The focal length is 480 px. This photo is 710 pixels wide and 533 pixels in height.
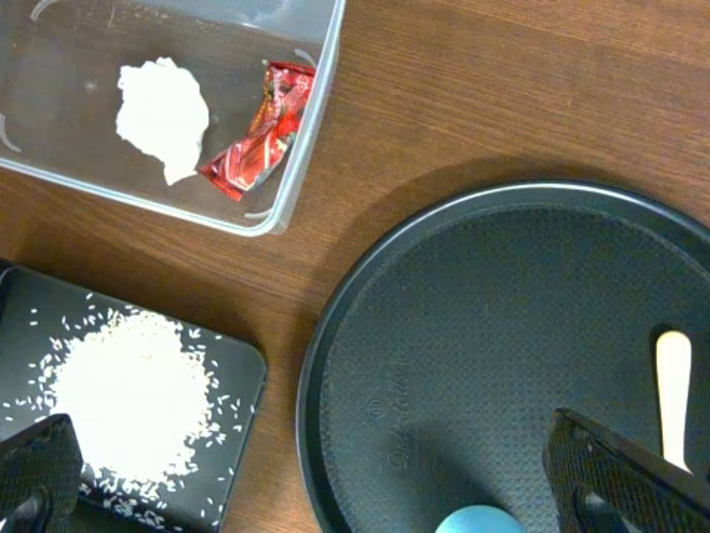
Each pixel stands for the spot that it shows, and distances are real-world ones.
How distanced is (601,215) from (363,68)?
22.2 centimetres

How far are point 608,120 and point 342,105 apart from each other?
211 mm

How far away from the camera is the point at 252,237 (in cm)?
39.7

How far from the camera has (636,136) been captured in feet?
1.282

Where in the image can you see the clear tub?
(51, 74)

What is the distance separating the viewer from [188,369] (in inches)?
15.17

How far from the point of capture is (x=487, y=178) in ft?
1.289

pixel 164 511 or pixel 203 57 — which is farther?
pixel 203 57

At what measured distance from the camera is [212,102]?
40.4 centimetres

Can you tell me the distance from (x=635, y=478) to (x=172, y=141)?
38.2 cm

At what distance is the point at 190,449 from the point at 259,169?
0.233m

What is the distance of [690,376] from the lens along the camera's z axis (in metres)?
0.373

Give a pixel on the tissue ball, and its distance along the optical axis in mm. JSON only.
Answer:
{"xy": [163, 116], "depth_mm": 377}

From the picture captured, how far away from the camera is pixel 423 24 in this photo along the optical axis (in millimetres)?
404

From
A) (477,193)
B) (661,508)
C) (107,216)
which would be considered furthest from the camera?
(107,216)

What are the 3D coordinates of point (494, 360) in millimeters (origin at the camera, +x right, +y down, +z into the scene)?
(107, 73, 380)

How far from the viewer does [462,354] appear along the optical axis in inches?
14.99

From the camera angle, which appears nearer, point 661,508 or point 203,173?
point 661,508

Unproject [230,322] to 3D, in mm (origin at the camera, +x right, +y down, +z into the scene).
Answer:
(-104, 46, 392)
